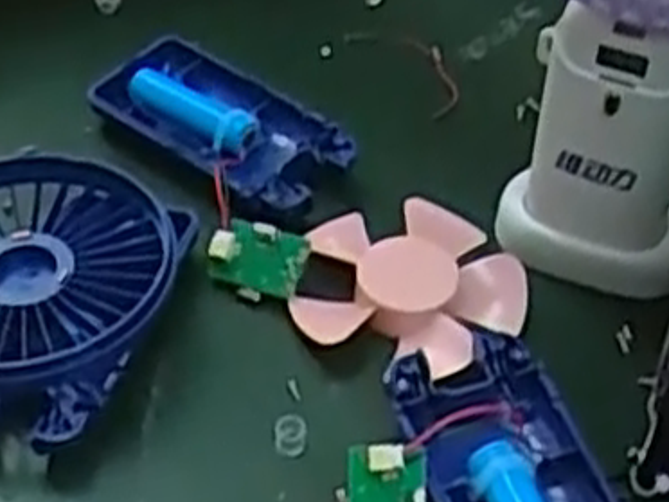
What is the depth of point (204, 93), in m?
0.449
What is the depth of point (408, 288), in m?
0.399
